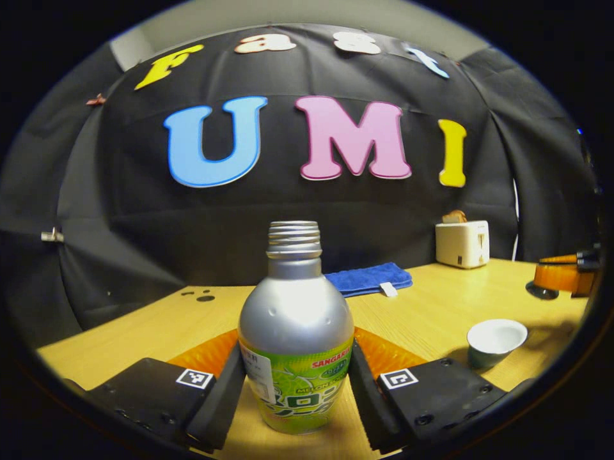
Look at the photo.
Tell me how far into the scene the surface at (x=381, y=126) sits, measured from the camera. Answer in cm. 51.8 centimetres
Quick check: how far is the surface at (x=381, y=126) from the surface at (x=436, y=267)? Answer in cm. 57.2 centimetres
I'm trying to tell which is farther from the camera, the surface at (x=422, y=98) or the surface at (x=170, y=304). The surface at (x=422, y=98)
Give the depth of the surface at (x=220, y=236) relative to the camera. Answer in cm. 54.1 centimetres
What's the spatial distance between the surface at (x=422, y=98) and the surface at (x=220, y=236)? Answer in cm. 90.0 centimetres
What's the range from the camera to the surface at (x=212, y=126)? Answer in cm. 46.9 centimetres
What's the distance from my viewpoint to the surface at (x=460, y=291)? Answer in cm. 37.1 centimetres
Taking 100 centimetres as the threshold, is the surface at (x=436, y=267) beyond it from the camera? No
